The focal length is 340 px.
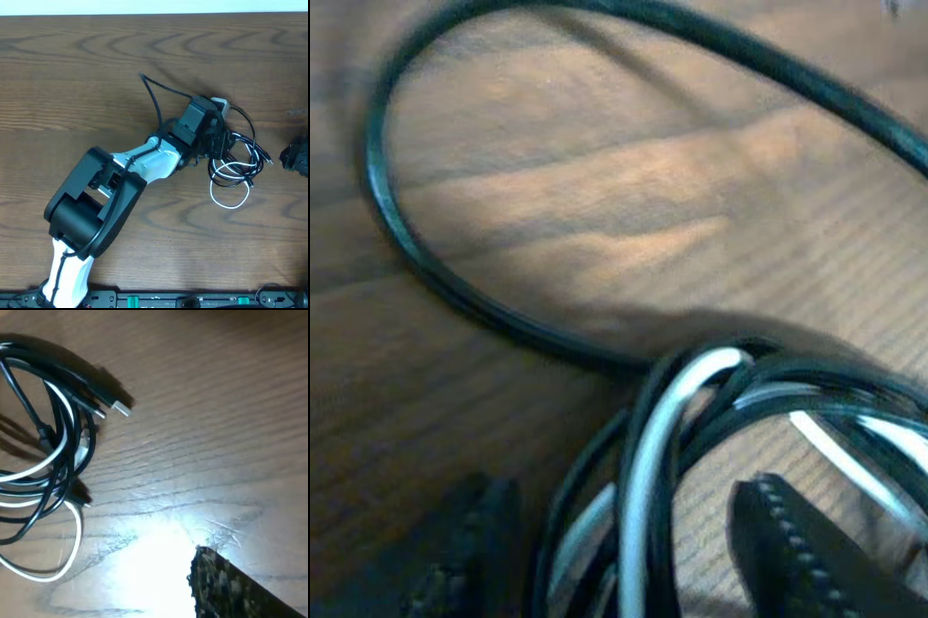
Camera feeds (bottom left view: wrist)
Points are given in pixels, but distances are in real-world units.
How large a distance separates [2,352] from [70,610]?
208mm

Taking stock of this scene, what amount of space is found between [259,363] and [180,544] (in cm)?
12.7

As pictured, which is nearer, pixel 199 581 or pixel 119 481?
pixel 199 581

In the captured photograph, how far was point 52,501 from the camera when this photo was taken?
0.803 feet

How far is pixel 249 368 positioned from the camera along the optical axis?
21.7 cm

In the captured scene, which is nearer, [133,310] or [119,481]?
[133,310]

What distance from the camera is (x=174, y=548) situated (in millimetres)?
247

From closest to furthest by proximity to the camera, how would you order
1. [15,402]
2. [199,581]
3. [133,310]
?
[199,581] → [133,310] → [15,402]

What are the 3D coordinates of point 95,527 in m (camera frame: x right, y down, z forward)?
(-0.044, 0.048, 0.252)

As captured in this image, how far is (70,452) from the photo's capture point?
0.756 ft

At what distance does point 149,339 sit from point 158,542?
0.138 metres

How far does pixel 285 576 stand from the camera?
0.789 ft

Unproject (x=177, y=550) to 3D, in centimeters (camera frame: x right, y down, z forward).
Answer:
(1.6, 6.1, 24.6)

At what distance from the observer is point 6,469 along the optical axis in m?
0.251

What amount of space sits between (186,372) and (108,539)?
0.130 meters

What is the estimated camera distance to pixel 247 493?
0.762 feet

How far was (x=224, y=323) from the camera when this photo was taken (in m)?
0.213

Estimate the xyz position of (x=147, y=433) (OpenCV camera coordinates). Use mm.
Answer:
(-5, -20, 232)

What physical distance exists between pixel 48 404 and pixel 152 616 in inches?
6.94

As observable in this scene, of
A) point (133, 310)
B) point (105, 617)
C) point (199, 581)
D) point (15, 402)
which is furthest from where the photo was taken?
point (105, 617)

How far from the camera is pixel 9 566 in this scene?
0.874ft

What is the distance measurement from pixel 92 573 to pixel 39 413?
129 mm
